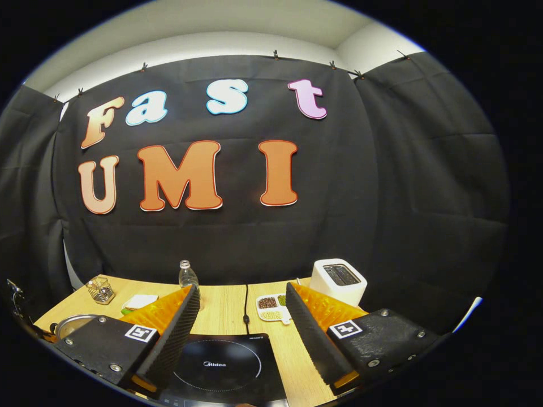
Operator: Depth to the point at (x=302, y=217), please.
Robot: ~74.9 centimeters
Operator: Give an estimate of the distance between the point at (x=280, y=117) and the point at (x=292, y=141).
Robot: ~13.5 centimeters
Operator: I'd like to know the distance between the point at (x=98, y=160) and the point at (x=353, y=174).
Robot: ~122.4 centimeters
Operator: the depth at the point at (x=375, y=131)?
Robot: ~78.5 centimeters
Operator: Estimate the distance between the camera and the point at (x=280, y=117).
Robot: ~70.9 centimeters
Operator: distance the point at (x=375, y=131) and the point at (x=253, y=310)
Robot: ~108.1 centimeters
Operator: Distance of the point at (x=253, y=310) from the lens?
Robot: ~50.8 centimeters
